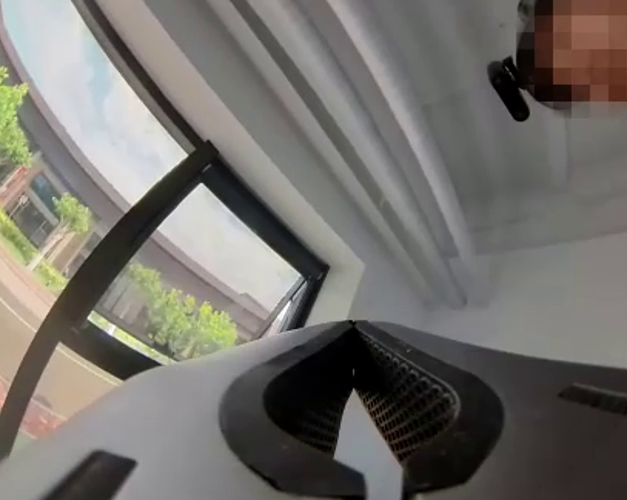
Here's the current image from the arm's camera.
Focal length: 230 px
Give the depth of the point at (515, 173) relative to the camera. About 1.71 m.
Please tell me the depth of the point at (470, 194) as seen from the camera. It's roughly 2.16 m from the lens.
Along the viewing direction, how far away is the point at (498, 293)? About 1.51 m.
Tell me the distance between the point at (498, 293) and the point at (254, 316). Roughly 1.76 m.
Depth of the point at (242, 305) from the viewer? Looks like 1.16 m.
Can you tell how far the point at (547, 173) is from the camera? 1.51 m or so.
